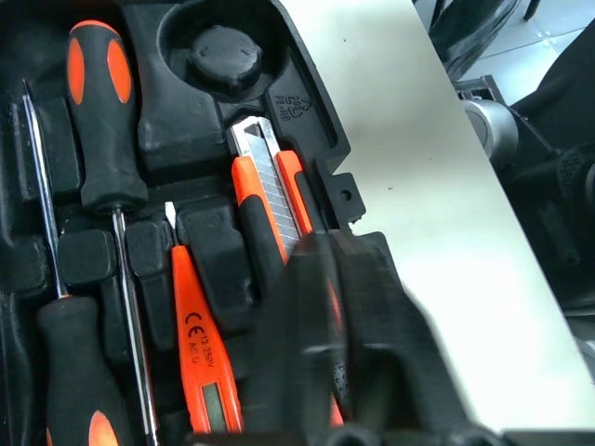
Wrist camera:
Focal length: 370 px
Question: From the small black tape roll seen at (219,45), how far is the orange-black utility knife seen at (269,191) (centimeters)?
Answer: 7.9 cm.

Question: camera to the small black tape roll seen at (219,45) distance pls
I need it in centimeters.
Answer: 17.5 cm.

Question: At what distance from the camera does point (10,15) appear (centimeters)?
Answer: 15.2 cm.

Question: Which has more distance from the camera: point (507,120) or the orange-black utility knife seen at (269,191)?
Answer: Point (507,120).

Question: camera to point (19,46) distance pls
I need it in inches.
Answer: 6.1 in.

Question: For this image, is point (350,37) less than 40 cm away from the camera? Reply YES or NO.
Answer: YES.

